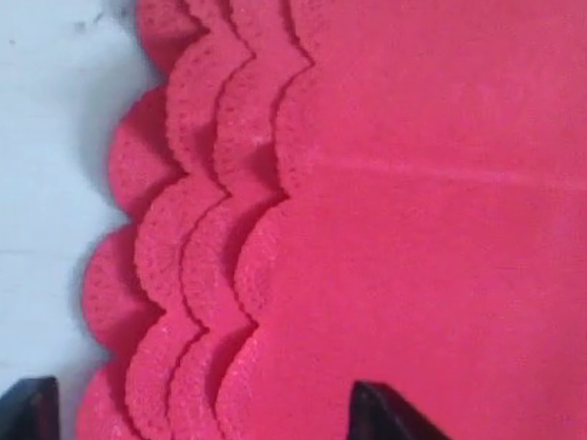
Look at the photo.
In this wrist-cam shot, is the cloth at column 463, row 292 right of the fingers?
Yes

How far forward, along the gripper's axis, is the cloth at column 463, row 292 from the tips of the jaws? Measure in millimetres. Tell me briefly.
About 102 millimetres.

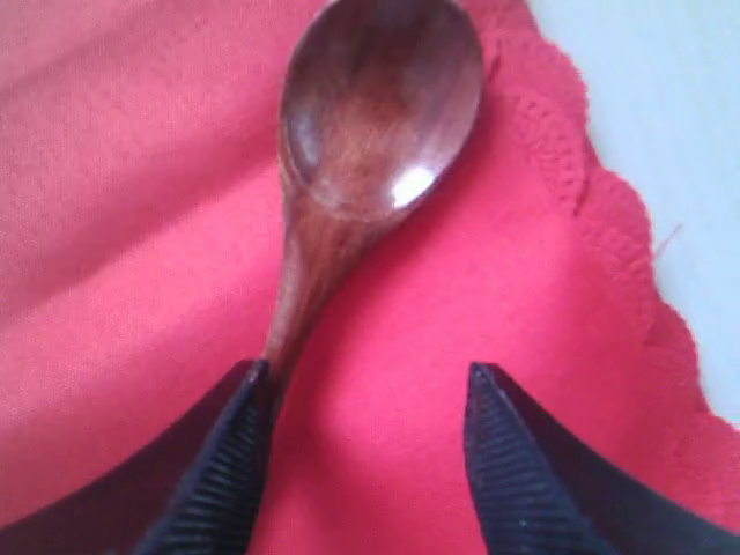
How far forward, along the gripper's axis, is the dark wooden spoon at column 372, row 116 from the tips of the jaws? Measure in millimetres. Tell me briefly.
About 28 millimetres.

